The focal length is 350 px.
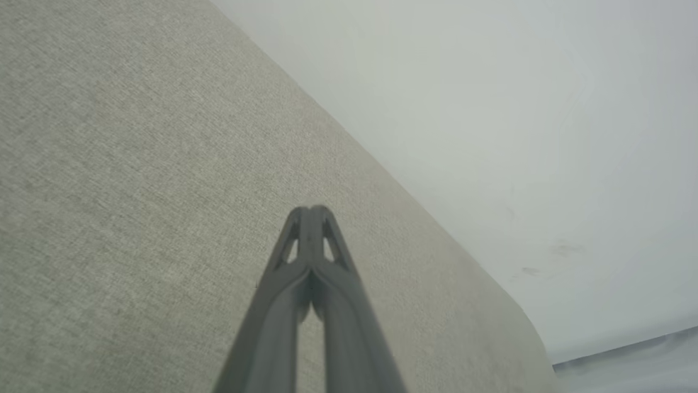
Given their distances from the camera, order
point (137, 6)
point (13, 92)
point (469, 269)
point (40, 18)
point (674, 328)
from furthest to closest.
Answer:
point (674, 328) → point (469, 269) → point (137, 6) → point (40, 18) → point (13, 92)

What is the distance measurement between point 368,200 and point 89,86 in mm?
272

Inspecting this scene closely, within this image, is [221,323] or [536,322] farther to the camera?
[536,322]

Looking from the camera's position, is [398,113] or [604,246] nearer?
[398,113]

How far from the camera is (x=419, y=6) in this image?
534mm

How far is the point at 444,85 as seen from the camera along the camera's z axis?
611 millimetres

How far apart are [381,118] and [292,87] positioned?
0.912 feet

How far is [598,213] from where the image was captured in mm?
779

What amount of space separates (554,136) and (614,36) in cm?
18.2

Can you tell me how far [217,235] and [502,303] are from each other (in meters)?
0.510

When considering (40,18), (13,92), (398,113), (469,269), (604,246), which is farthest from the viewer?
(604,246)

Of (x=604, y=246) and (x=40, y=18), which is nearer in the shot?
(x=40, y=18)

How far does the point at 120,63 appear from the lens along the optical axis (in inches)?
8.38

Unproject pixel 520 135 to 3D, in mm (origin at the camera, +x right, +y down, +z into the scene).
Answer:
(319, -116, 669)

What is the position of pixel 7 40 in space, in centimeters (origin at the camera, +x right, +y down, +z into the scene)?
(-18.1, -8.3, 16.3)

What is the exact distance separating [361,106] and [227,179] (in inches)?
17.43

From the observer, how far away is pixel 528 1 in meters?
0.529

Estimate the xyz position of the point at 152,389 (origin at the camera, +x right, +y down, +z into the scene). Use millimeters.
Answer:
(-86, 85, 146)

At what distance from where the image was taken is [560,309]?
38.97 inches

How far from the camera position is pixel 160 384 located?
0.149 m

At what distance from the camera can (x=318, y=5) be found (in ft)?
1.752

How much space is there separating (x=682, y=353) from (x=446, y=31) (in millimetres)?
1054

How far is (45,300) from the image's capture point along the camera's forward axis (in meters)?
0.128
